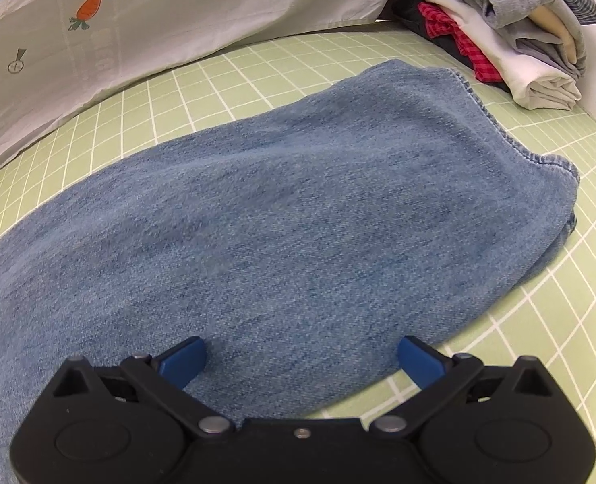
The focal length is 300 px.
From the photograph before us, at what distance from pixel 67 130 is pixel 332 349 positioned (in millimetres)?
420

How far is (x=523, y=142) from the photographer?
24.3cm

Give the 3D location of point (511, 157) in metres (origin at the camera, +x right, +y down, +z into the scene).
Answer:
(0.186, -0.078, 0.208)

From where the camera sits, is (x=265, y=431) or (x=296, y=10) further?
(x=296, y=10)

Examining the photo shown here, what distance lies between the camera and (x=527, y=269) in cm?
15.7

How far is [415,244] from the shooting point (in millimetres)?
164

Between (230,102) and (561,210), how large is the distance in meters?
0.307

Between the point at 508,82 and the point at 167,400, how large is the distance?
0.424 meters

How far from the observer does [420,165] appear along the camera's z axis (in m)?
0.185

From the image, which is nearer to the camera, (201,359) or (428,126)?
(201,359)

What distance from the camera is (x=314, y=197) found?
0.565 feet

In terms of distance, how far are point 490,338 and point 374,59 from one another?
34.9cm

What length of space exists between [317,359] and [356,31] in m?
0.492

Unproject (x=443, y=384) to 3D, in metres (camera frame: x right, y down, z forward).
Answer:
(0.038, 0.037, 0.066)

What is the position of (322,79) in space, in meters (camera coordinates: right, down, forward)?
(0.026, -0.179, 0.295)

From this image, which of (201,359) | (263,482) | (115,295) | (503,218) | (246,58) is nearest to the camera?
(263,482)

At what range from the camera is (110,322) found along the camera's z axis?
0.459 ft

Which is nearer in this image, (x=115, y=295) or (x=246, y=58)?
(x=115, y=295)

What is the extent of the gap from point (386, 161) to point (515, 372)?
15.2 centimetres

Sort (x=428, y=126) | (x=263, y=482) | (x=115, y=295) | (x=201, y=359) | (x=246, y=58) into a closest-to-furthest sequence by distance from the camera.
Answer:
1. (x=263, y=482)
2. (x=201, y=359)
3. (x=115, y=295)
4. (x=428, y=126)
5. (x=246, y=58)

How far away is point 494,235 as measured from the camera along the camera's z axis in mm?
167

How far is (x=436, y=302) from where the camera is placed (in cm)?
14.7

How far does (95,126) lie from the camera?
28.6 centimetres
